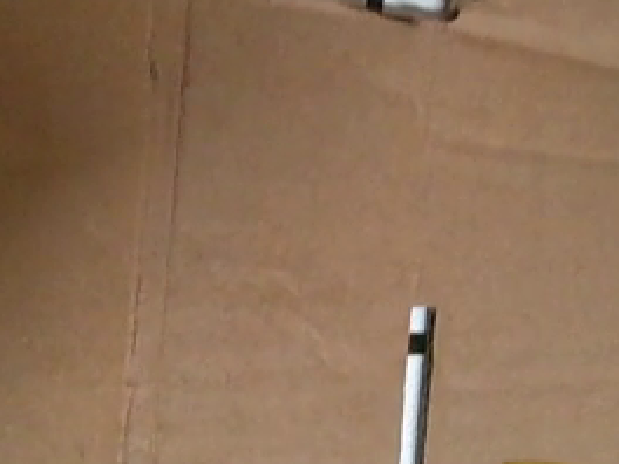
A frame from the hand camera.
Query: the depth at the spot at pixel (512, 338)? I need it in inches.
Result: 7 in
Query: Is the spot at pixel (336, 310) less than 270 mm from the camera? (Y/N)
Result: Y
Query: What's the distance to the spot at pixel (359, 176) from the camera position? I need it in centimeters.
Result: 16 cm
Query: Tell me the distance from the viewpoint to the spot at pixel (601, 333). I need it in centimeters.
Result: 21 cm
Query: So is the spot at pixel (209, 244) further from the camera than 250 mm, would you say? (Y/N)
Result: N
